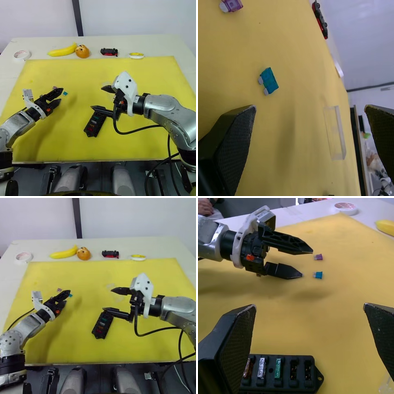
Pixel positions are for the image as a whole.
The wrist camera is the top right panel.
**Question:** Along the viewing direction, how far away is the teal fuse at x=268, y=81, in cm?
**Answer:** I'd say 12 cm.

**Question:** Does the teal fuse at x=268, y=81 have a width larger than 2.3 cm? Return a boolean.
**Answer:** false

